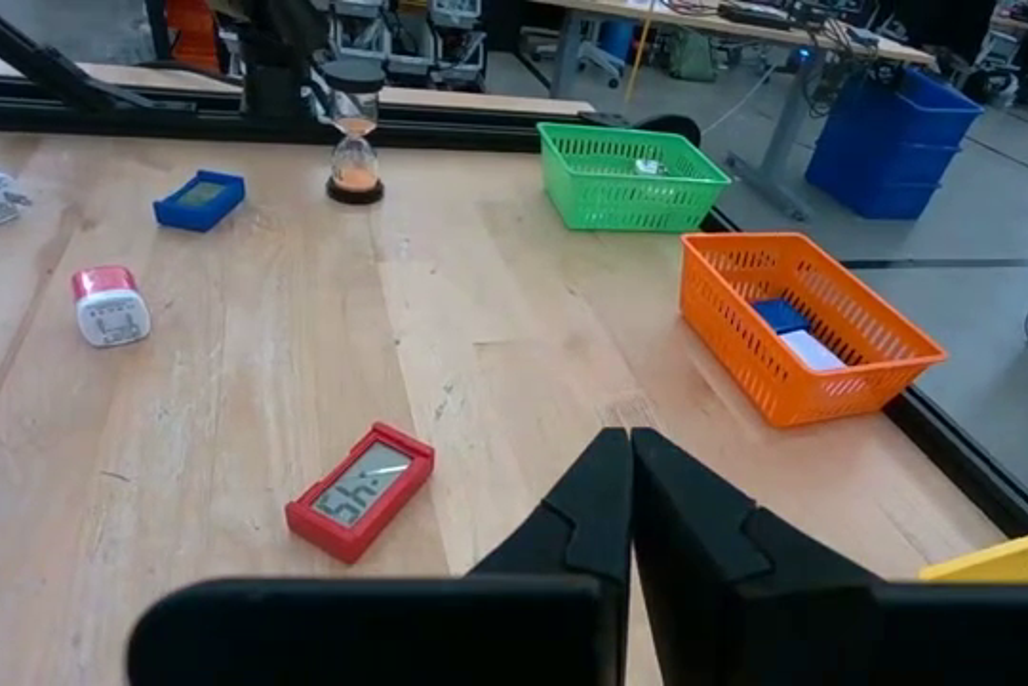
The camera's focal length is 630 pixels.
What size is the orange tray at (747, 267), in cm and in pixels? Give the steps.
Real span ≈ 16.2 cm
Opposite edges: (684, 245), (882, 406)
Span in pixels = sqrt((882 - 684)^2 + (406 - 245)^2) = 255 px
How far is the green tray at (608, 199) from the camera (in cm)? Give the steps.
Real span ≈ 15.8 cm
Opposite edges: (546, 176), (730, 181)
Span in pixels = sqrt((730 - 546)^2 + (181 - 176)^2) = 184 px
Depth = focal length * real span / span in pixels = 630 * 15.8 / 184 = 54.1 cm
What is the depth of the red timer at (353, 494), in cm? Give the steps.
Real span ≈ 6.2 cm
Opposite edges: (313, 541), (406, 435)
Span in pixels = sqrt((406 - 313)^2 + (541 - 435)^2) = 141 px
Depth = focal length * real span / span in pixels = 630 * 6.2 / 141 = 27.7 cm
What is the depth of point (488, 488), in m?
0.31
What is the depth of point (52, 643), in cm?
21.7
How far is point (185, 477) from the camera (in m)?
0.28
